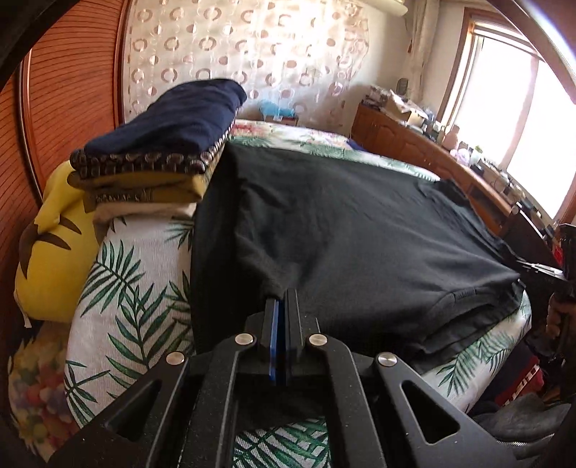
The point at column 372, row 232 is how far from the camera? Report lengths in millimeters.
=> Approximately 227 mm.
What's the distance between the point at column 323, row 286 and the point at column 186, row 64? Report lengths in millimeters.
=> Somewhere around 2059 mm.
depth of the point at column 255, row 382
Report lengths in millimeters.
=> About 63 mm from the camera.
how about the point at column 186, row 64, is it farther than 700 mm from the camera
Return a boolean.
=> true
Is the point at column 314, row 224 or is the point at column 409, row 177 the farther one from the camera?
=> The point at column 409, row 177.
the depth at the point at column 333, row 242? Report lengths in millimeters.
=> Around 201 mm.
